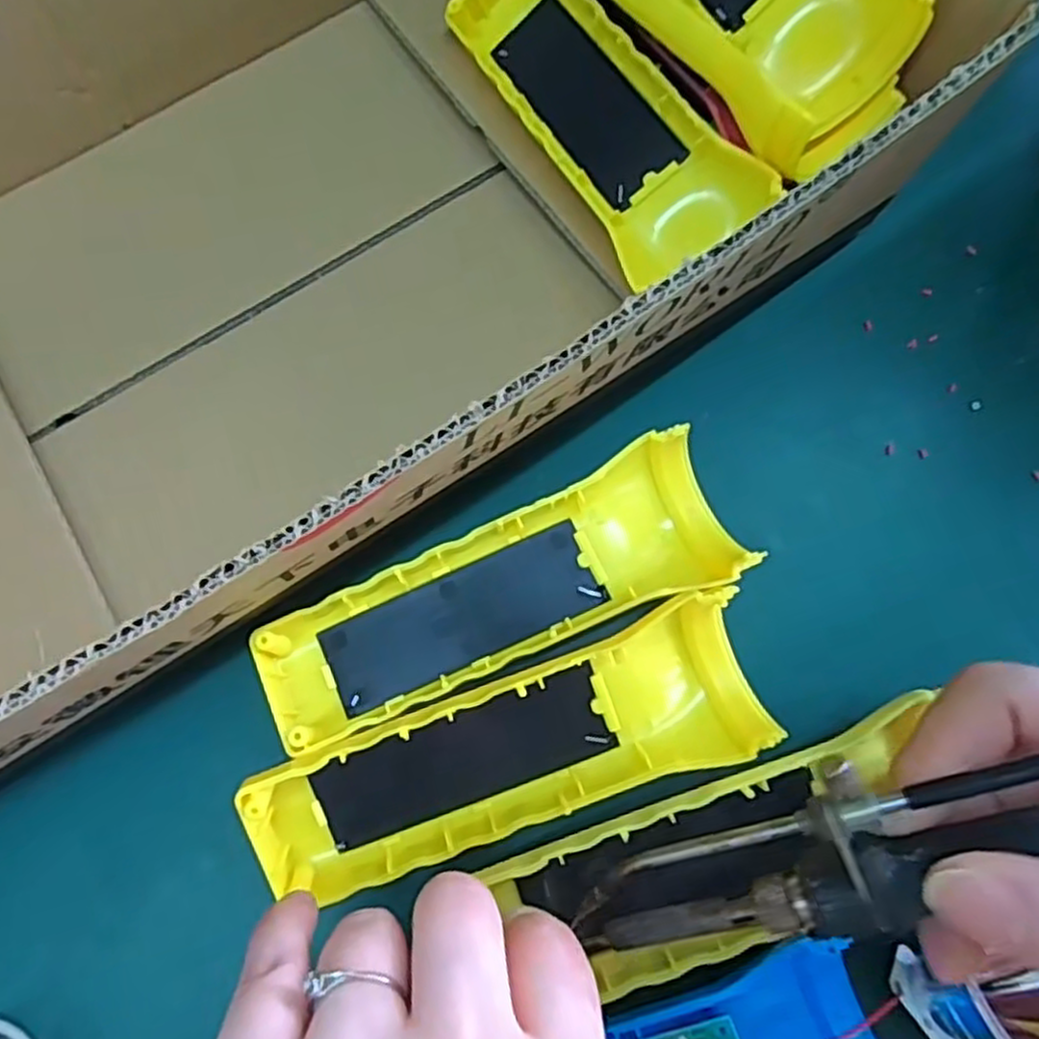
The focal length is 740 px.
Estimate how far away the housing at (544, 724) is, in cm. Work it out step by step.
Edges: (246, 834), (740, 666)
Real size ≈ 15.6 cm
Size in pixels = sqrt((740 - 246)^2 + (834 - 666)^2) = 522 px
Depth = focal length * real size / size in pixels = 740 * 15.6 / 522 = 22.1 cm
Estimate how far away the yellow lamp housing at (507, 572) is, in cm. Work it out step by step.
Edges: (260, 679), (707, 500)
Real size ≈ 15.4 cm
Size in pixels = sqrt((707 - 260)^2 + (679 - 500)^2) = 482 px
Depth = focal length * real size / size in pixels = 740 * 15.4 / 482 = 23.6 cm
